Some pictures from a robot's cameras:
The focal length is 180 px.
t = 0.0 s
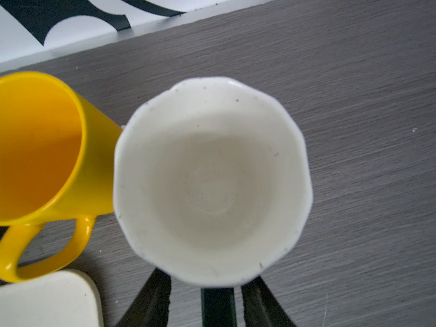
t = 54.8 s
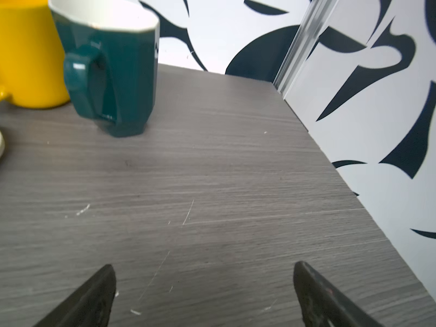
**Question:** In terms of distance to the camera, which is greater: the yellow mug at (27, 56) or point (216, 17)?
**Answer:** Point (216, 17)

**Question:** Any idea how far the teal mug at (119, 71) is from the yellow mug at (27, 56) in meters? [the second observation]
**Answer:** 0.103 m

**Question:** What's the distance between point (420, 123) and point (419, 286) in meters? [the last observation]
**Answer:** 0.189 m

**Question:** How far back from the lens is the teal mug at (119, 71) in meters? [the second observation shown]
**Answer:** 0.152 m

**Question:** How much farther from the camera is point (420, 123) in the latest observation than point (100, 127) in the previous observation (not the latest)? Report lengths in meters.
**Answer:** 0.157 m

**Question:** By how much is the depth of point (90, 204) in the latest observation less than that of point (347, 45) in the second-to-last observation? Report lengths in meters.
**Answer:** 0.070 m

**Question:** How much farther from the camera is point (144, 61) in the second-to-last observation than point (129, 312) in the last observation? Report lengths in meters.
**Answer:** 0.098 m

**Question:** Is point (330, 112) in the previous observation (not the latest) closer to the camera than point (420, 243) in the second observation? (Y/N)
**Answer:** Y

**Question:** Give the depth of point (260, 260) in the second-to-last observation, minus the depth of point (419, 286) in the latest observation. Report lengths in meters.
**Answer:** -0.132 m

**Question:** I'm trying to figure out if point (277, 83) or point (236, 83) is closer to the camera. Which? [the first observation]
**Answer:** Point (236, 83)

